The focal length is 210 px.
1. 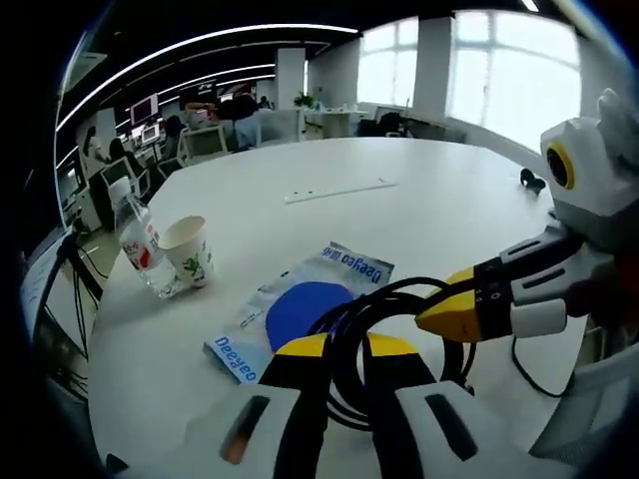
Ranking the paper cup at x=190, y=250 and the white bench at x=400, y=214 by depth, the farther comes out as the white bench.
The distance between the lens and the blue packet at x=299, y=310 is 22 centimeters.
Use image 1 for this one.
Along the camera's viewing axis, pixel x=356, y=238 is 34 centimeters out.
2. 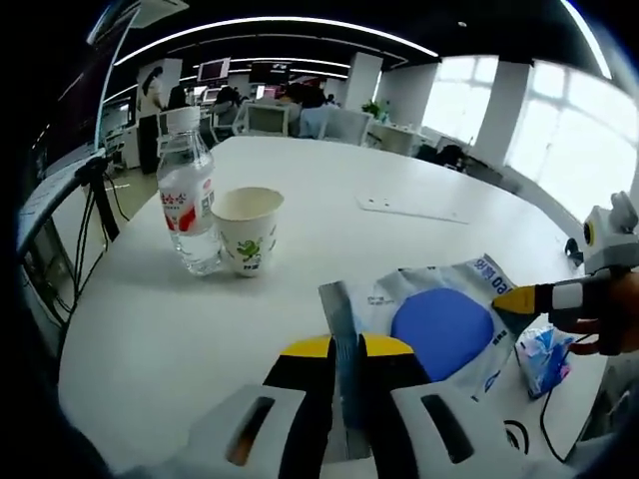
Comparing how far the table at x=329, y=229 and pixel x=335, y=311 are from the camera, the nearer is pixel x=335, y=311.
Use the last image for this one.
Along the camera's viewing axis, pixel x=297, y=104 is 156 centimeters out.
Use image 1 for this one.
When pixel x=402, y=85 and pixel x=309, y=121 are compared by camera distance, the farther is pixel x=309, y=121.
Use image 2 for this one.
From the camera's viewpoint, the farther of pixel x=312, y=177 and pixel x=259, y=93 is pixel x=259, y=93.
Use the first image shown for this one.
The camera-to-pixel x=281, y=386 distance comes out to 6 centimeters.
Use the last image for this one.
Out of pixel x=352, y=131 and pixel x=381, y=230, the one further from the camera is pixel x=352, y=131.
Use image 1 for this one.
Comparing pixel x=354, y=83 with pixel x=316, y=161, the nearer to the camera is pixel x=316, y=161.
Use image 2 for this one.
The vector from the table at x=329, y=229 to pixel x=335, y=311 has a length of 20 centimeters.
